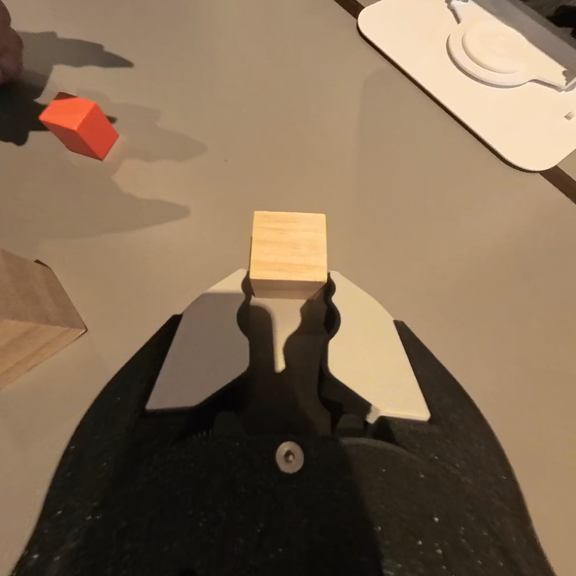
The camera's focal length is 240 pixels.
(1) Find the distance between the spot at pixel (129, 229) and the camera.
[a] 16.3 centimetres
[b] 7.8 centimetres
[c] 11.3 centimetres
[d] 23.7 centimetres
Solution: [a]
(2) Now find how far the spot at pixel (515, 400) is from the spot at pixel (515, 148).
[a] 29.2 centimetres
[b] 19.5 centimetres
Solution: [b]
(3) Along the viewing direction, how far away is the spot at pixel (234, 18)?
[a] 109.2 centimetres
[b] 10.3 centimetres
[c] 49.8 centimetres
[d] 22.7 centimetres
Solution: [d]
(4) I want to know how far the spot at pixel (326, 209) is from the spot at pixel (129, 229).
[a] 9.4 centimetres
[b] 13.8 centimetres
Solution: [b]
(5) Camera-to-spot at pixel (326, 209) range?
[a] 6.4 centimetres
[b] 29.4 centimetres
[c] 17.7 centimetres
[d] 10.7 centimetres
Solution: [c]
